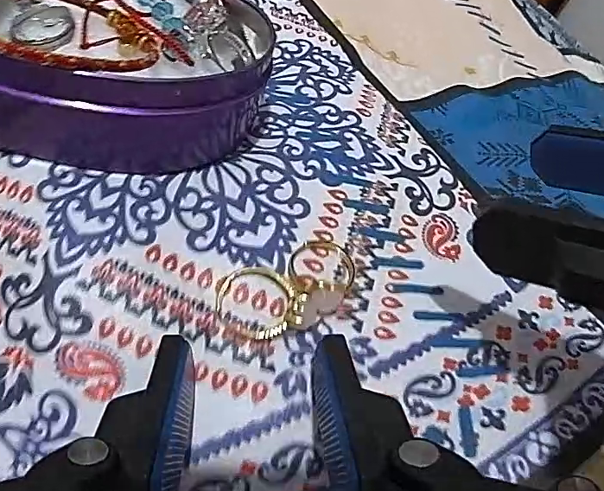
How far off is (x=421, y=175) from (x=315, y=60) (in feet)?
0.21

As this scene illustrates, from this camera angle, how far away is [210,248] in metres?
0.14

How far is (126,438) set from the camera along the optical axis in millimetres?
83

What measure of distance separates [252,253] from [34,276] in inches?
2.33

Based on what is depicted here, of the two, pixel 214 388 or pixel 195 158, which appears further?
pixel 195 158

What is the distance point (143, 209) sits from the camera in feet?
0.47

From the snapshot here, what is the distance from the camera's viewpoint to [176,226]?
143 mm

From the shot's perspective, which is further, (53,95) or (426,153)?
(426,153)

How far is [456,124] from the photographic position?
199 mm

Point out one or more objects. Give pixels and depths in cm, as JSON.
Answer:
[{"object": "purple heart-shaped tin", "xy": [100, 130], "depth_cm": 13.2}]

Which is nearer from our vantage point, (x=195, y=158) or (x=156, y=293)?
(x=156, y=293)

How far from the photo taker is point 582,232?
0.10 metres

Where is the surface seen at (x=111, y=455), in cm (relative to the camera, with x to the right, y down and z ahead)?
(-3.0, 3.4, 7.6)

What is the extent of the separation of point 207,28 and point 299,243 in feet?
0.24

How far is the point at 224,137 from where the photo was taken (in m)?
0.15

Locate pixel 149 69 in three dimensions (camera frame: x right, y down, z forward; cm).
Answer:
(-4.1, -4.7, 13.4)

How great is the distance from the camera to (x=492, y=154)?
0.19m

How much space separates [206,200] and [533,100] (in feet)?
0.54
